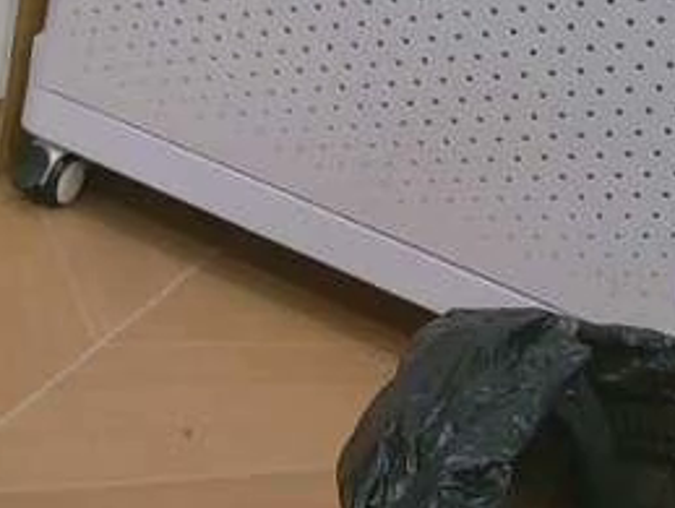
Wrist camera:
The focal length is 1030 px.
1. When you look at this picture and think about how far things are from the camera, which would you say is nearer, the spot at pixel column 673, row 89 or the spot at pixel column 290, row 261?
the spot at pixel column 673, row 89
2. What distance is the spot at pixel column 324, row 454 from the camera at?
around 69.3 cm
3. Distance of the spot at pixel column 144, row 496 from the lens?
around 60.6 cm
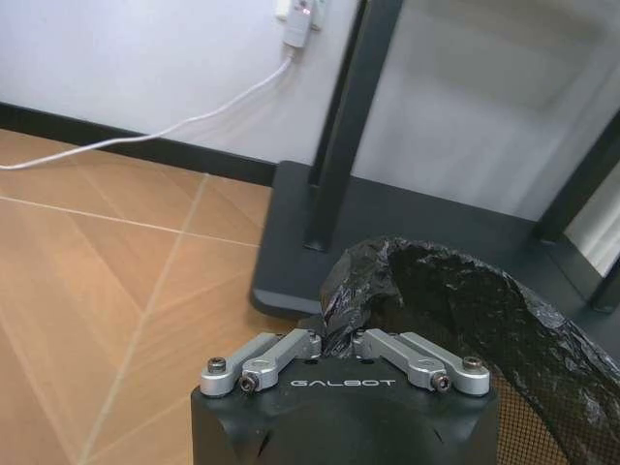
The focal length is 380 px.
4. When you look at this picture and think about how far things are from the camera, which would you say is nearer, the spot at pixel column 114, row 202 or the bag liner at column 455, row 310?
the bag liner at column 455, row 310
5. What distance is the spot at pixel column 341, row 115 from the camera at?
around 51.9 cm
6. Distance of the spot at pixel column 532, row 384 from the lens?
around 24.7 cm
